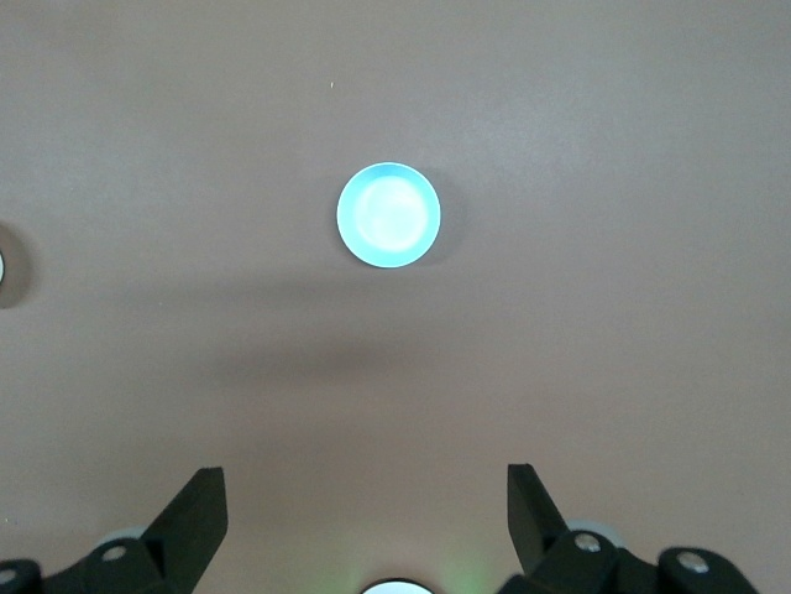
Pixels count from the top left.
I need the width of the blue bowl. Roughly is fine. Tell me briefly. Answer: Close to 5 in.
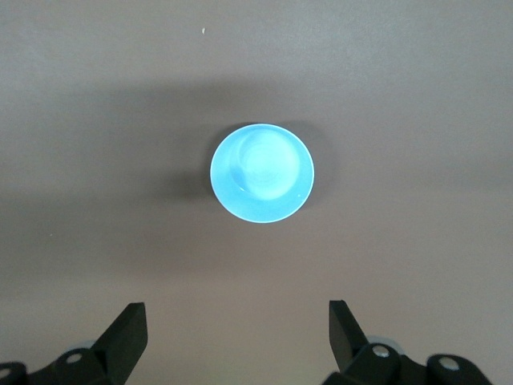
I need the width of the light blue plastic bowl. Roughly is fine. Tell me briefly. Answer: Close to 5 in.
